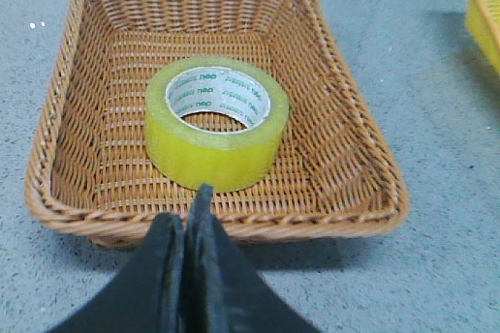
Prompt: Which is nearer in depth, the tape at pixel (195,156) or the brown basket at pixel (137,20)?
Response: The tape.

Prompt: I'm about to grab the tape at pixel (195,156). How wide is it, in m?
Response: 0.102m.

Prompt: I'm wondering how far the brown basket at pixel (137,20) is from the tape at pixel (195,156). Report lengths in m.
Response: 0.246m.

